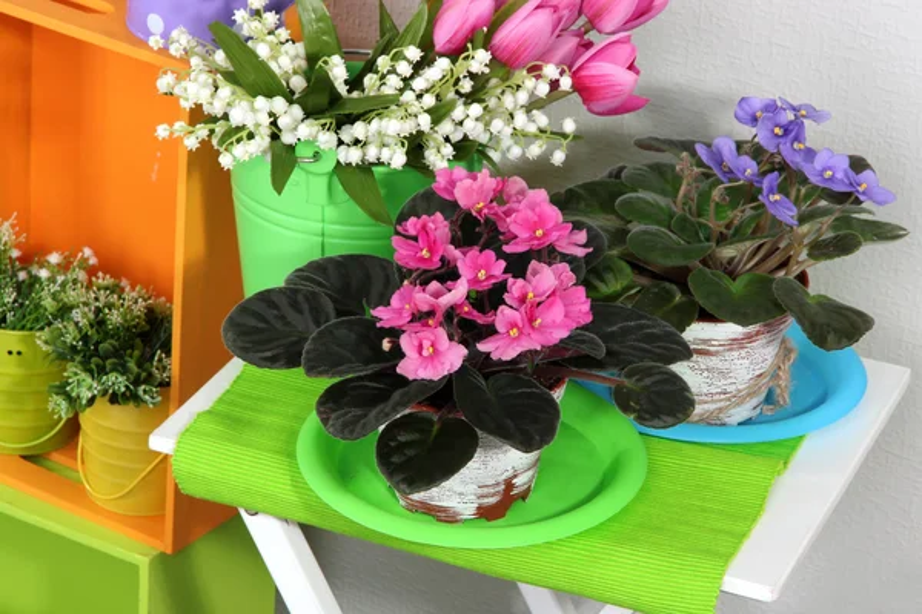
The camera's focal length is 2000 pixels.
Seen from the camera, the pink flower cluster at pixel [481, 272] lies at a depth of 46.1 inches.
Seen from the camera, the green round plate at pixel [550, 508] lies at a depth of 50.5 inches.
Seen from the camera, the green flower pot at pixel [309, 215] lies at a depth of 54.2 inches.
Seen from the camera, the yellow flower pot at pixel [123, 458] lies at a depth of 65.2 inches.
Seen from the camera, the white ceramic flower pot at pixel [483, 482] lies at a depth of 48.6 inches.
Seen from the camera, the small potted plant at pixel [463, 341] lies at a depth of 47.5 inches.
